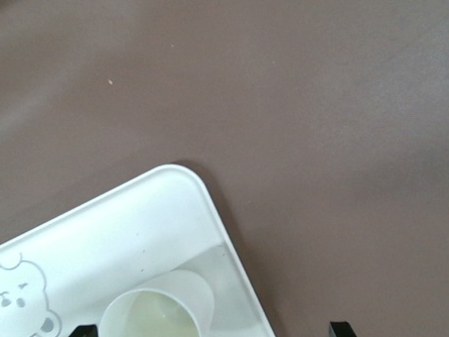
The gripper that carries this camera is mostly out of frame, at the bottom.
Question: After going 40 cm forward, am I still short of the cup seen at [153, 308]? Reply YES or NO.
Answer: NO

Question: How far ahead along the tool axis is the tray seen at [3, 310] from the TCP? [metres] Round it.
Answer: 0.21

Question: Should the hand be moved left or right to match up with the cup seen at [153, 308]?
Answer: left

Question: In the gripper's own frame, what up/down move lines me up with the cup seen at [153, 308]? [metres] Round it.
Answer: 0.07 down

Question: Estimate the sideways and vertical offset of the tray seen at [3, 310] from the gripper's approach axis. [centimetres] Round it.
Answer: 22 to the left; 9 down

